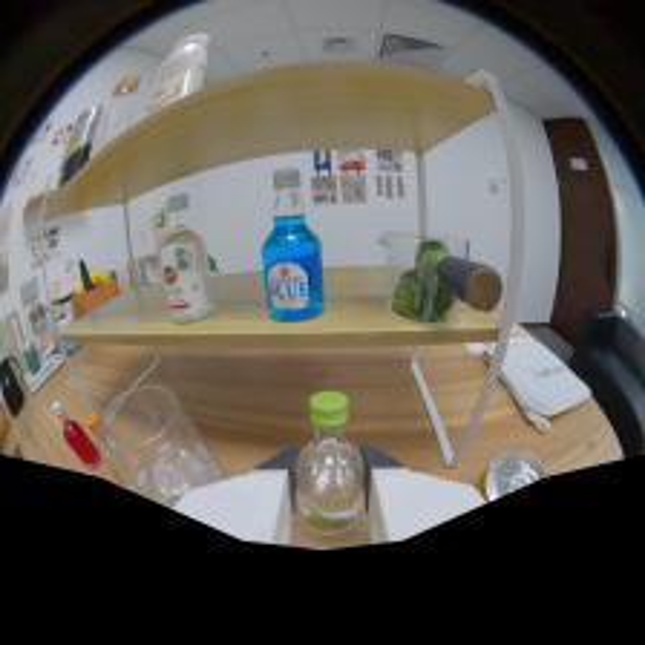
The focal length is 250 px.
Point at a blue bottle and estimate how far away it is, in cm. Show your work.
Pixel: (292, 257)
Endpoints: (262, 247), (317, 244)
Span in pixels = sqrt((317 - 262)^2 + (247 - 244)^2) = 55 px
Physical span: about 3.4 cm
Depth = focal length * physical span / span in pixels = 250 * 3.4 / 55 = 15.5 cm
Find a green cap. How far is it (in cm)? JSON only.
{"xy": [329, 410], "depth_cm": 10.0}
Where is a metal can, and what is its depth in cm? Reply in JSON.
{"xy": [511, 470], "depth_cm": 9.7}
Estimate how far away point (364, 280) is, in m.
0.256
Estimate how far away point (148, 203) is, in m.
1.120
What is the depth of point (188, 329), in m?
0.162
